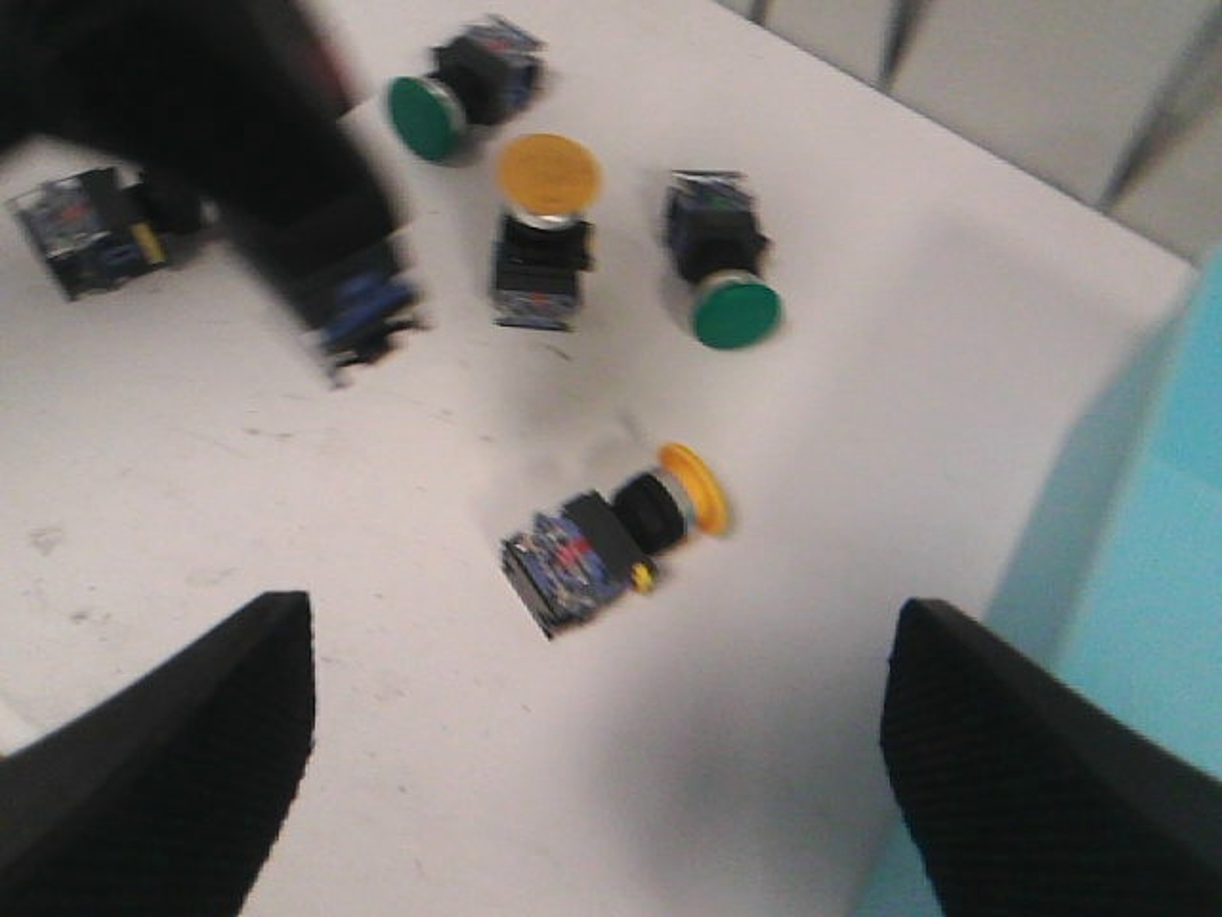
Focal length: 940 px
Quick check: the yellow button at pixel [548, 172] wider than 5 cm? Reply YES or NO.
NO
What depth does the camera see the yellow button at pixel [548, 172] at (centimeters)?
34.6 cm
